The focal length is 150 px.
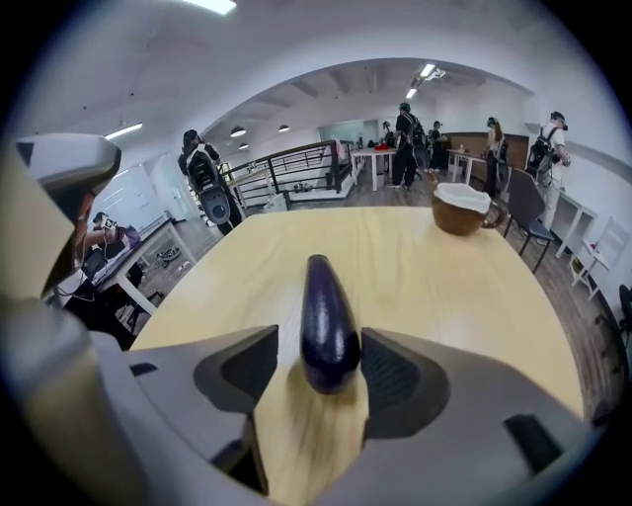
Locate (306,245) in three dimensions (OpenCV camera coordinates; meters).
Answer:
(-0.018, -0.015, 0.242)

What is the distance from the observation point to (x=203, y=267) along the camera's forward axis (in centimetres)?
25.4

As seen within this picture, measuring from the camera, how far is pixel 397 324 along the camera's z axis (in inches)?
4.75

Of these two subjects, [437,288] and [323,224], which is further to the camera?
[323,224]

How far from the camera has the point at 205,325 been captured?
0.153 metres

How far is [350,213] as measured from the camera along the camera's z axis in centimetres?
30.0

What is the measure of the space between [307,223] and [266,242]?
91 millimetres

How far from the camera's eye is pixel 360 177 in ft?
12.590

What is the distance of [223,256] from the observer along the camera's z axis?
27.0 cm

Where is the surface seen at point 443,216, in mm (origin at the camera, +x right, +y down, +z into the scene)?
(206, -62, 197)

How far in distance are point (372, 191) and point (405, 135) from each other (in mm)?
1198

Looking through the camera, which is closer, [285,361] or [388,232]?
[285,361]

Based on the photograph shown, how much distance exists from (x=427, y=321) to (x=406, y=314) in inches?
0.83

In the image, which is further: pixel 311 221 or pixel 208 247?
pixel 208 247

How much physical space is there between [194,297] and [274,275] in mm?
142

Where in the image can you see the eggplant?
(329,321)

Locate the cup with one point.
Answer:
(462, 208)

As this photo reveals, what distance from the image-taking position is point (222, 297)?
0.186 m

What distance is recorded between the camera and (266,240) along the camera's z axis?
0.924 ft
